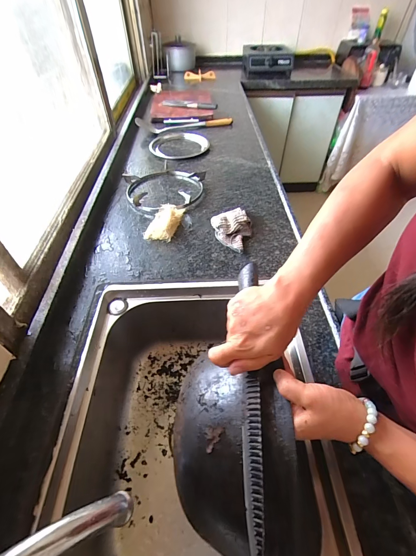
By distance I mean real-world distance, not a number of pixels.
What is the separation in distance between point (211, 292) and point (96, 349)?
247 mm

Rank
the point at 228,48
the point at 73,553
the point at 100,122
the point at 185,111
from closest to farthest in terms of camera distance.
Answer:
the point at 73,553 → the point at 100,122 → the point at 185,111 → the point at 228,48

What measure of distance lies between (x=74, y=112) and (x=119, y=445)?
2.992ft

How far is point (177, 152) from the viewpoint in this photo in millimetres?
1021

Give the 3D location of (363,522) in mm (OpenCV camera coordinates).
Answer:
(186, 292, 330)

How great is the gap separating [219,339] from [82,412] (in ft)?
1.137

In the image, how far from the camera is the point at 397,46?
1.906 metres

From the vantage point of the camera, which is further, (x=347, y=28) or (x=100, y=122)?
(x=347, y=28)

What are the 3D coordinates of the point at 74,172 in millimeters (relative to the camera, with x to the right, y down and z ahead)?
(-526, -417, 1093)

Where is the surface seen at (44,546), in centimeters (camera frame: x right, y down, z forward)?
(-9.5, 15.6, 16.1)

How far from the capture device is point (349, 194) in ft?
1.049

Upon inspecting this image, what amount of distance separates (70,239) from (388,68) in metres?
2.356

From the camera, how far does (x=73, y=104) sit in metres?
0.817

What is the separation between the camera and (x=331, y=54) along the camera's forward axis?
76.93 inches

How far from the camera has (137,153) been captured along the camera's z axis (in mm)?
1037

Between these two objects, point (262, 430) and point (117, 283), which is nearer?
point (262, 430)

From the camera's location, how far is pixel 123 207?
30.87 inches

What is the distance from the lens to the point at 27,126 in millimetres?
905

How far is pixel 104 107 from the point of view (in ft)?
3.456

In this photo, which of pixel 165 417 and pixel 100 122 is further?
pixel 100 122

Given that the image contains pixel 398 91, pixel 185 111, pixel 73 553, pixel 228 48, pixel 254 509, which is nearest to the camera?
pixel 254 509

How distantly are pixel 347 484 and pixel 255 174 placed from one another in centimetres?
80.9

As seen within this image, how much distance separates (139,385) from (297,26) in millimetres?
2197
